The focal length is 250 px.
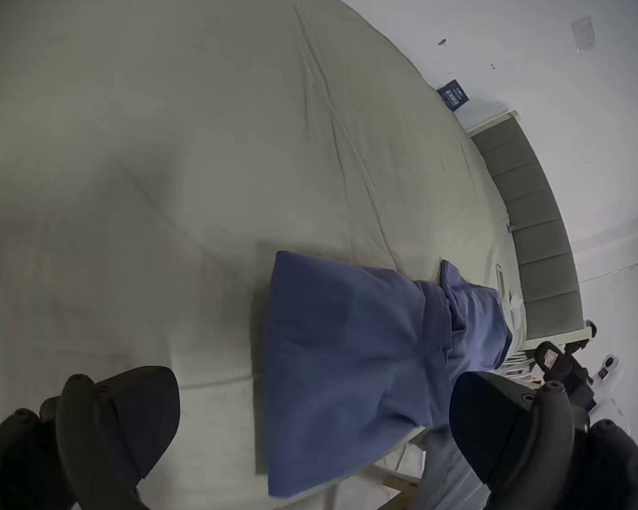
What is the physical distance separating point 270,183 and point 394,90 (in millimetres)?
434

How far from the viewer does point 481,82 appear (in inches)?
34.89

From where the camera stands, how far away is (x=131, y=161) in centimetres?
10.7

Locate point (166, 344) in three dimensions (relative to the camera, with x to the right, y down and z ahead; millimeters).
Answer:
(-74, 44, 101)

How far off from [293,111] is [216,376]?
0.22 meters

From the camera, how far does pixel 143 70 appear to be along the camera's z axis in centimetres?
11.6

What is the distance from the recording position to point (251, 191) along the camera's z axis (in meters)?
0.16

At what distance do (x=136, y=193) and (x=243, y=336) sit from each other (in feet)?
0.32

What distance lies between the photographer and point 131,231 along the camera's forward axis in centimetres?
10.2

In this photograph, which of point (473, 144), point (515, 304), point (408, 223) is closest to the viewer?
point (408, 223)

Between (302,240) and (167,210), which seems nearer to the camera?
(167,210)

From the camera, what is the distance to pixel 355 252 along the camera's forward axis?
0.682 feet

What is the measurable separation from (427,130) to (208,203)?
52.7 cm

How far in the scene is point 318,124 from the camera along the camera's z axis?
0.22 meters

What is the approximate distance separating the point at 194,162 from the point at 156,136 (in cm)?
3.1

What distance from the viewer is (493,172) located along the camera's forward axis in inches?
40.22

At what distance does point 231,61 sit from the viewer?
0.17m

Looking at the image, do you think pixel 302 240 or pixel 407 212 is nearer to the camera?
pixel 302 240

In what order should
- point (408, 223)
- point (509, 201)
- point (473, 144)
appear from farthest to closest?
point (473, 144) → point (509, 201) → point (408, 223)

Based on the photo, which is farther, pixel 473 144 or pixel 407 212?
pixel 473 144

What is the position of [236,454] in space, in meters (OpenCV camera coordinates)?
(-0.045, 0.110, 0.103)

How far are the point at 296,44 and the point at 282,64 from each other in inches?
2.91

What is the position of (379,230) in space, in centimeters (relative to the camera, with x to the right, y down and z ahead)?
(5.9, -2.4, 23.9)
